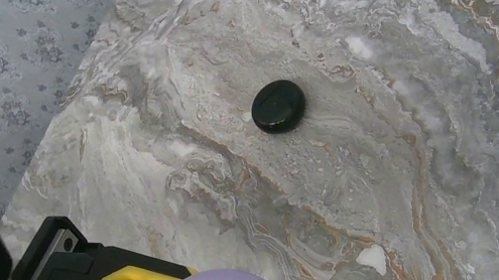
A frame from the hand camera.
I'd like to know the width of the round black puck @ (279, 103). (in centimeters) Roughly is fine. It's about 5 cm across.
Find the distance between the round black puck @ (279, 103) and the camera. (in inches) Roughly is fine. It's roughly 13 in from the lens.
